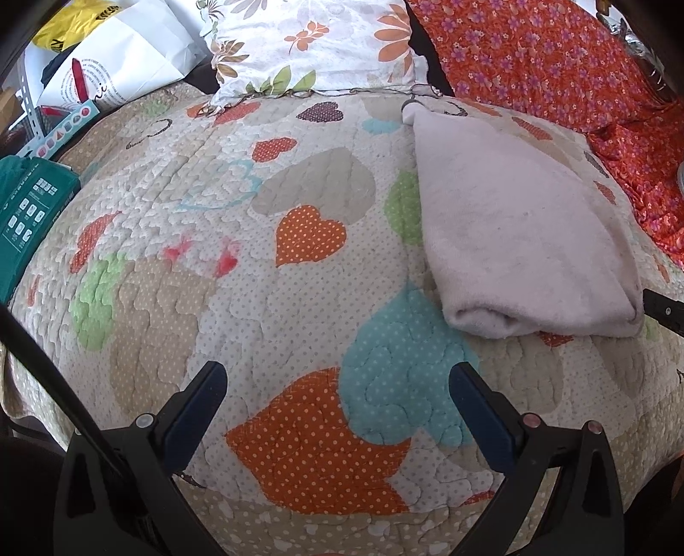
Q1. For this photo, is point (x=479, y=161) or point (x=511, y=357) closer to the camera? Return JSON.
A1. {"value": "point (x=511, y=357)"}

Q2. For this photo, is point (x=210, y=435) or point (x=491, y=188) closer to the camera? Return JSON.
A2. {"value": "point (x=210, y=435)"}

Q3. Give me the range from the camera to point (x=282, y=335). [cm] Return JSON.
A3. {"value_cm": 14.7}

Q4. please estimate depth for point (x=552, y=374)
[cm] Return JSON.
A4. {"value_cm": 11.9}

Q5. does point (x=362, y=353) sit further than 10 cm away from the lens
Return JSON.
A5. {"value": true}

